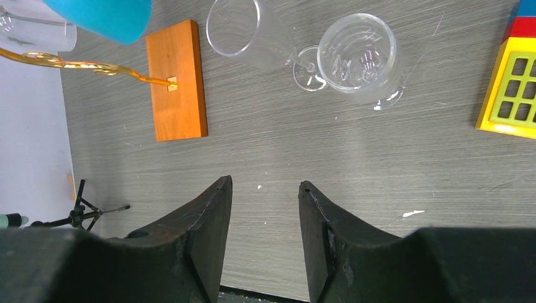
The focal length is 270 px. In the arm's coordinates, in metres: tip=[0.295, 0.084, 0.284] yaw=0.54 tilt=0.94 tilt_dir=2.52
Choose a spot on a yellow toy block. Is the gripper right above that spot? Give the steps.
Yellow toy block: at (511, 123)
Where the gripper would land: (359, 157)
Gap right in the picture: about 0.158 m
Gap up in the picture: about 0.043 m
Picture right, in the arm's axes = (cos(yaw), sin(yaw)) = (cos(0.54), sin(0.54)) = (0.858, 0.514)
Picture up, in the arm's axes = (-sin(yaw), cos(yaw)) = (-0.514, 0.858)
Move = gap right * picture right + gap up * picture up = 0.158 * (0.858, 0.514) + 0.043 * (-0.514, 0.858) = (0.113, 0.118) m
Goal = tip + move = (0.295, 0.084) + (0.113, 0.118) = (0.408, 0.202) m
Length of the move = sqrt(0.113^2 + 0.118^2) = 0.163 m
Lined up (within 0.02 m)? 0.163 >= 0.02, so no
